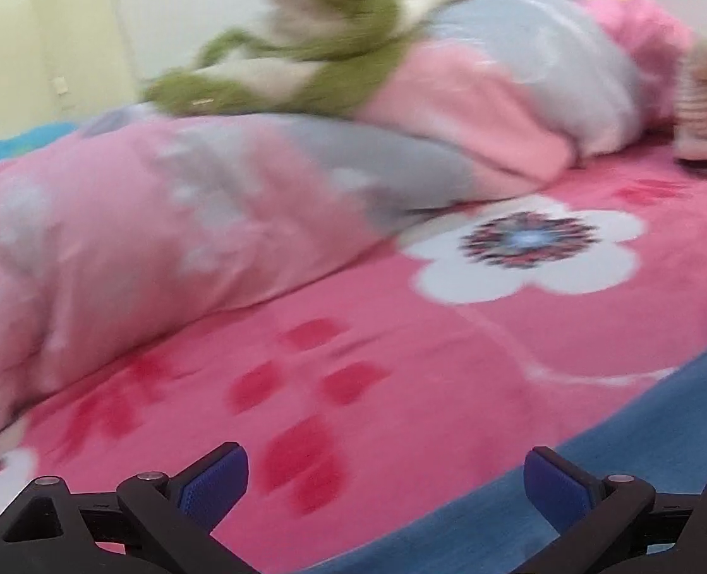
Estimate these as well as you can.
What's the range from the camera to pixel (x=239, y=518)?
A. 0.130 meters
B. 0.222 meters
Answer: B
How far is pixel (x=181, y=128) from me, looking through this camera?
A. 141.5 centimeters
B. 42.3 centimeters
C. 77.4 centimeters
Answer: B
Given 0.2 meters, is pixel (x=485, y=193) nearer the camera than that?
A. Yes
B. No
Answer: B
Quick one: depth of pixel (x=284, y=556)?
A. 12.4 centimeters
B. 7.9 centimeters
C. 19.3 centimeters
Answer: C
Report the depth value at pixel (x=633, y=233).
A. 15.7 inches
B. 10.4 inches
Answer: A
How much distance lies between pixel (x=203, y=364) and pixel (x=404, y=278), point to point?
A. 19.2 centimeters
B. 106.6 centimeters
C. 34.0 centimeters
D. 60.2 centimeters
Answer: A
